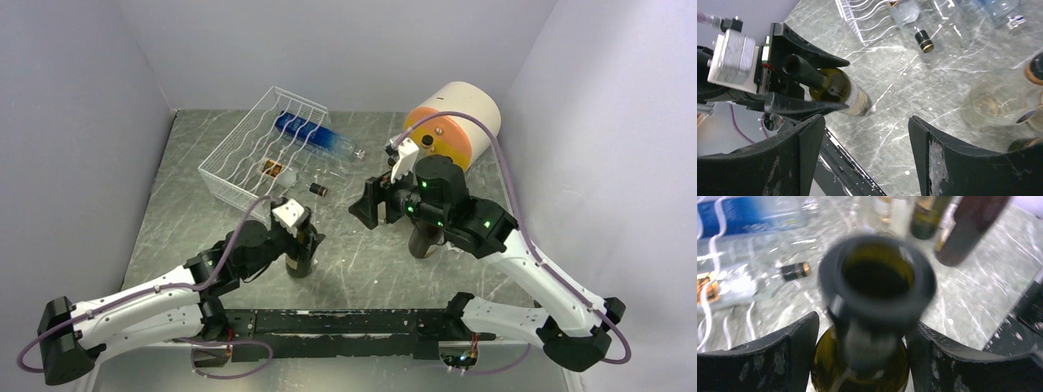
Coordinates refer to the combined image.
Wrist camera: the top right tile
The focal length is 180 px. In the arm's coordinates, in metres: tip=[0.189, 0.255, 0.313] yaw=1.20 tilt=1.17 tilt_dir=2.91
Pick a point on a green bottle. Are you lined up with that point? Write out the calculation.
Green bottle: pixel (838, 87)
Spot straight below the gripper: (909, 137)
Gap right in the picture ≈ -0.090 m
Gap up in the picture ≈ 0.070 m
Picture right, in the arm's axes = (cos(yaw), sin(yaw)) = (cos(1.20), sin(1.20)) = (0.362, 0.932)
Picture up, in the arm's axes = (-sin(yaw), cos(yaw)) = (-0.932, 0.362)
Move = gap right × picture right + gap up × picture up = -0.090 × (0.362, 0.932) + 0.070 × (-0.932, 0.362) = (-0.098, -0.059) m
New position = tip + move = (0.189, 0.255) + (-0.098, -0.059) = (0.091, 0.196) m
Length of the move = √((-0.098)² + (-0.059)²) = 0.114 m
Lined up (within 0.02 m)? 0.114 ≥ 0.02, so no
